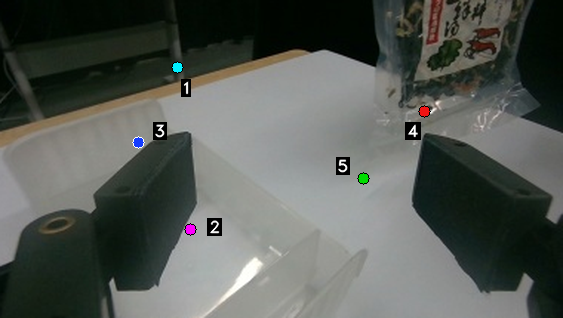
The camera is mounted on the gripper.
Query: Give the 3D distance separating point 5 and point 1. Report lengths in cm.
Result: 169.9 cm
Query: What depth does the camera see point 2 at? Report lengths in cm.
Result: 29.2 cm
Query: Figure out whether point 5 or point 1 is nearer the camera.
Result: Point 5
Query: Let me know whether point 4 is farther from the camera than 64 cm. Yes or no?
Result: No
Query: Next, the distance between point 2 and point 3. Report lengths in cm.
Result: 9.2 cm
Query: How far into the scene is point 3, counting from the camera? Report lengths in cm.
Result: 29.3 cm
